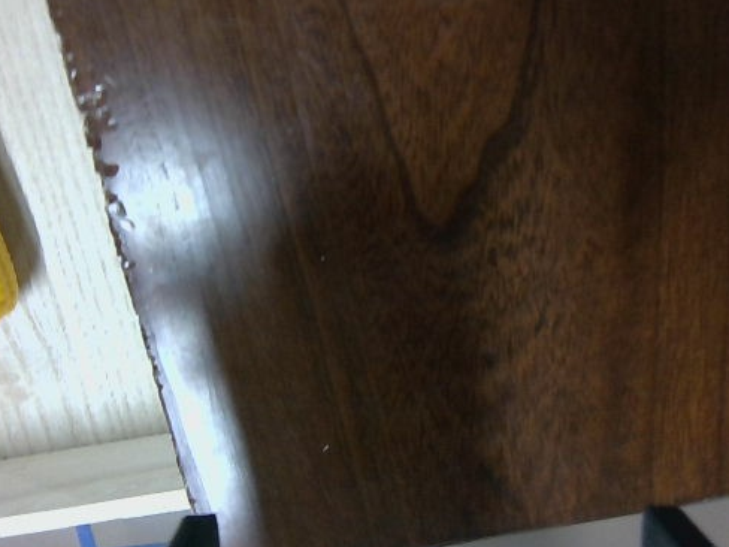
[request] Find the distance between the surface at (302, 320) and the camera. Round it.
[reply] Approximately 0.22 metres.
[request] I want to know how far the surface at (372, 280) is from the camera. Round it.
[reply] Maybe 0.22 metres.
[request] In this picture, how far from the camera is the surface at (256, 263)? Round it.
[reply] I'd say 0.22 metres.
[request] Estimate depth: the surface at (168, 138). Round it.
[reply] Around 0.20 metres.
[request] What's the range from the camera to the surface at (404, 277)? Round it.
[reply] Roughly 0.22 metres.
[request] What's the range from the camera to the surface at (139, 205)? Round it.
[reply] Looks like 0.21 metres.
